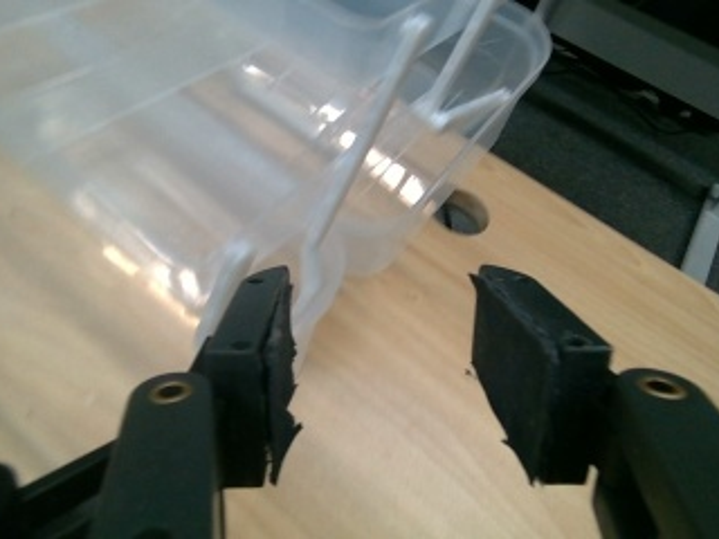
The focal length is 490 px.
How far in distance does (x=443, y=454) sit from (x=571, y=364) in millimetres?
231

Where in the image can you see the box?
(149,144)

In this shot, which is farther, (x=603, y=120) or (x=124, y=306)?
(x=603, y=120)

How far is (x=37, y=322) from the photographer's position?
0.272m

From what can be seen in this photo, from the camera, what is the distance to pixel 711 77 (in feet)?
4.430

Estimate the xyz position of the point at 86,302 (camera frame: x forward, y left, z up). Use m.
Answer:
(0.285, 0.163, -0.019)

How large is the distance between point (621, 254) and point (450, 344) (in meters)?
0.187

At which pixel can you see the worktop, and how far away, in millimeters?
(461,209), 400 millimeters

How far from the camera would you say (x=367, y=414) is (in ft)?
0.938

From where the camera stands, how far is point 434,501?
26.6 cm

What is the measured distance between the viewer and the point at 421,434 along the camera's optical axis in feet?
0.938

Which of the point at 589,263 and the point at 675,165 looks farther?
the point at 675,165

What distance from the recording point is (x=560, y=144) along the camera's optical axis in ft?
5.274

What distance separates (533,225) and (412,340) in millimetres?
160

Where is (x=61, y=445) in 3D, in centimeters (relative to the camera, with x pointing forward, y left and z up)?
(24.1, 15.1, -9.0)

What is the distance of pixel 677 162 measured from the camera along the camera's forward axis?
1.681 meters

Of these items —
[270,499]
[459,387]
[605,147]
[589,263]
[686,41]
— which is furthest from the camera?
[605,147]

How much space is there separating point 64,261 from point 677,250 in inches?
62.43

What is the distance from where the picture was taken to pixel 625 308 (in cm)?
37.5
